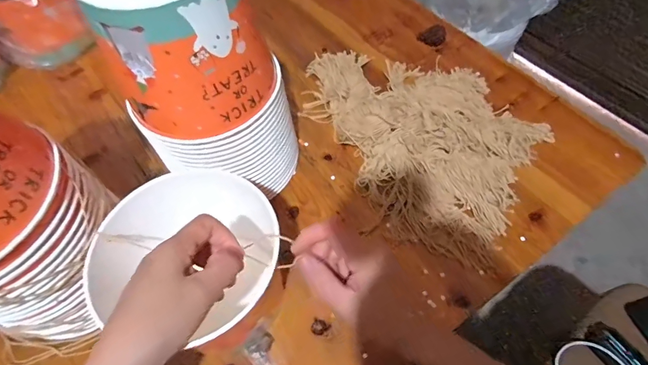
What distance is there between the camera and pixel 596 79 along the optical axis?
53.44 inches

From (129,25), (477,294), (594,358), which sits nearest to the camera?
(129,25)

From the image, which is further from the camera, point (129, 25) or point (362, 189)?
point (362, 189)

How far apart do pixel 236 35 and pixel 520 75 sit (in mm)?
455

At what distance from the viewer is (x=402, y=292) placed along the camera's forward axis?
43.4 cm

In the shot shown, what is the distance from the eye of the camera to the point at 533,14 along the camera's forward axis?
1.159 m

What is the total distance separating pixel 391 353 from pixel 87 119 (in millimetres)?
537

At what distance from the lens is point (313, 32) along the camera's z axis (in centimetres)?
69.9

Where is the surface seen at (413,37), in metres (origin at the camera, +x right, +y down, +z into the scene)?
(0.151, -0.244, 0.652)

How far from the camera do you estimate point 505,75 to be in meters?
0.598

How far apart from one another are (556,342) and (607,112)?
1124mm

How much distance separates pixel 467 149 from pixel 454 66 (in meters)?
0.176

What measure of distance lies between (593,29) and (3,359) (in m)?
1.600

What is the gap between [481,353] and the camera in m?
0.393

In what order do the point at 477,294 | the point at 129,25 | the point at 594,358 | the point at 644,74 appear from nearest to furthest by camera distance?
the point at 129,25 → the point at 477,294 → the point at 594,358 → the point at 644,74

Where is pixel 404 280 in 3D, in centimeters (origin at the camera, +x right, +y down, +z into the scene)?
(9.2, 11.2, 44.0)

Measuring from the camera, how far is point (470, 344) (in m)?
0.400

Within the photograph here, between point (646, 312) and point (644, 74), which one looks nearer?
point (646, 312)

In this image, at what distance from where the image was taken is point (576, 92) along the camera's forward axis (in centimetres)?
146.8

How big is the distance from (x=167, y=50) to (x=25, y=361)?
36.7 cm

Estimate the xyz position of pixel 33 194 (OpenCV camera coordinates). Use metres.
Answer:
(-0.230, 0.010, 0.314)

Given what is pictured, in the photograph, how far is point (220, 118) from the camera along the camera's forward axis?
376mm

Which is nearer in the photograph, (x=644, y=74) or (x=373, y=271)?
(x=373, y=271)
